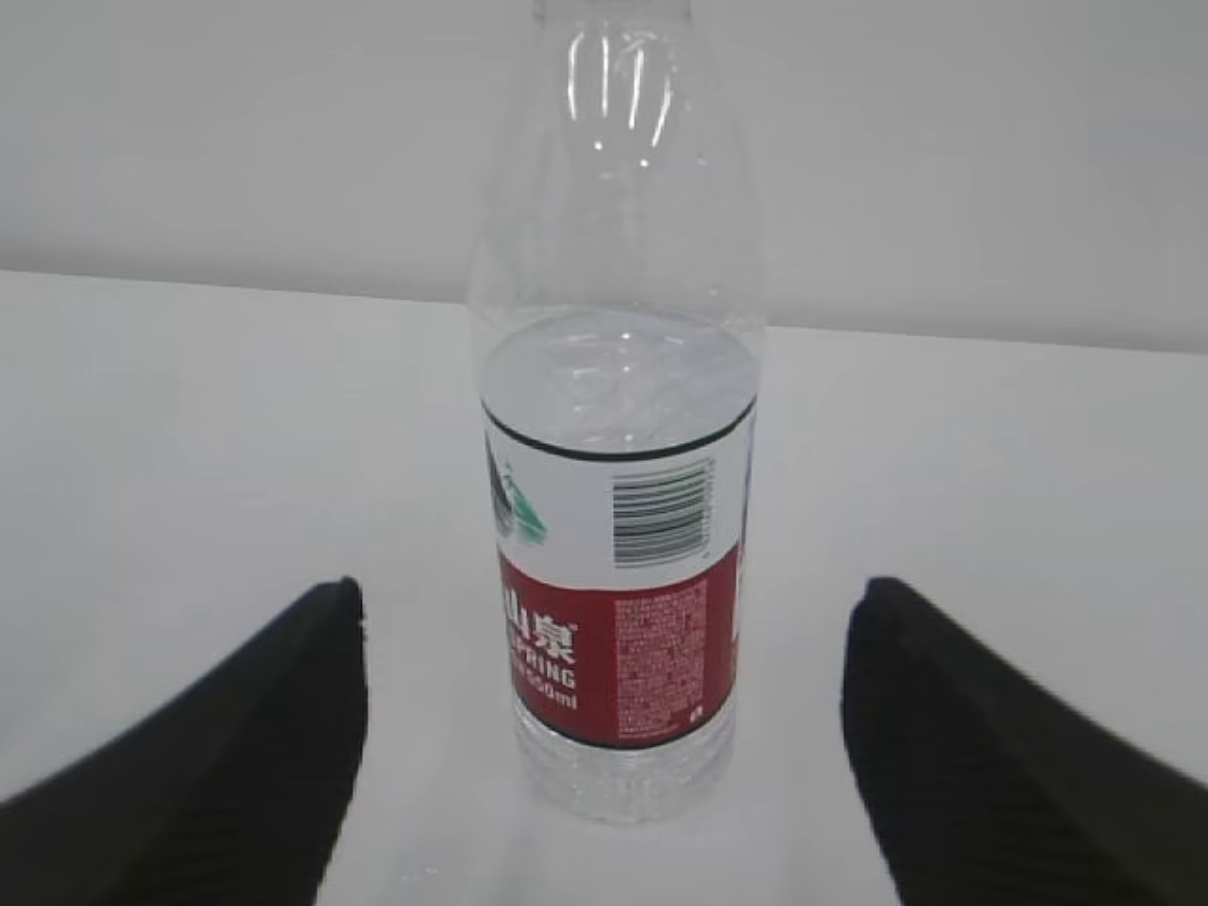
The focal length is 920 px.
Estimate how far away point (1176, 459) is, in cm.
38.6
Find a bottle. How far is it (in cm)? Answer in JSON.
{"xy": [618, 268], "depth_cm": 51.2}
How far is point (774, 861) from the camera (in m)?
0.243
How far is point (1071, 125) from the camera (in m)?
0.432
